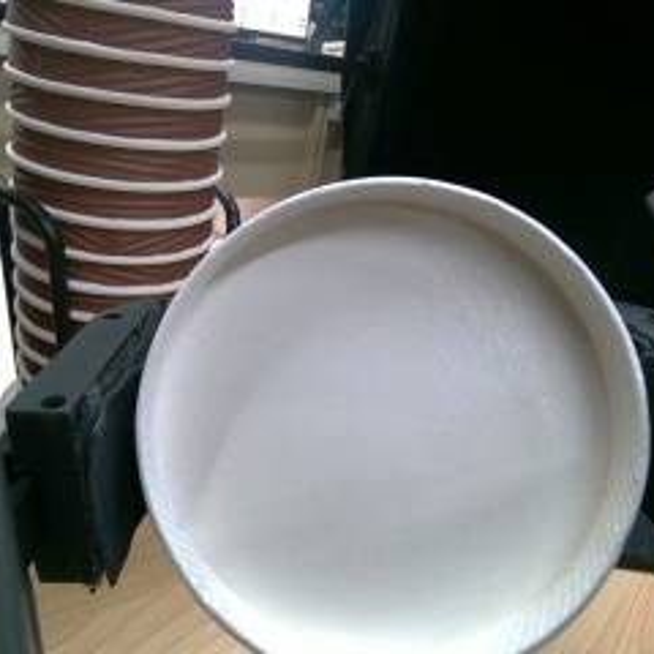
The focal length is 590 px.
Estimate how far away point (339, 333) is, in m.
0.087
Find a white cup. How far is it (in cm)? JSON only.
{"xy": [391, 421], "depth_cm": 8.5}
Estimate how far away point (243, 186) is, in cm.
191.7
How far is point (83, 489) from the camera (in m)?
0.074
